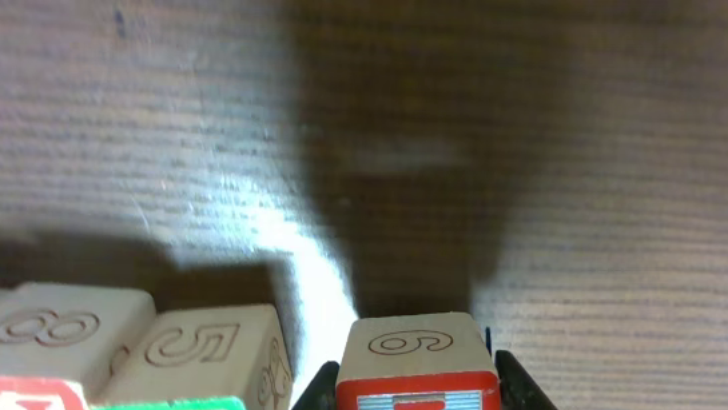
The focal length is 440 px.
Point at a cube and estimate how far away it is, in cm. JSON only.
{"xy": [418, 394], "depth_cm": 7.7}
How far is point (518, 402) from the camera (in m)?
0.073
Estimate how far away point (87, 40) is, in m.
0.080
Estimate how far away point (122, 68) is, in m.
0.082
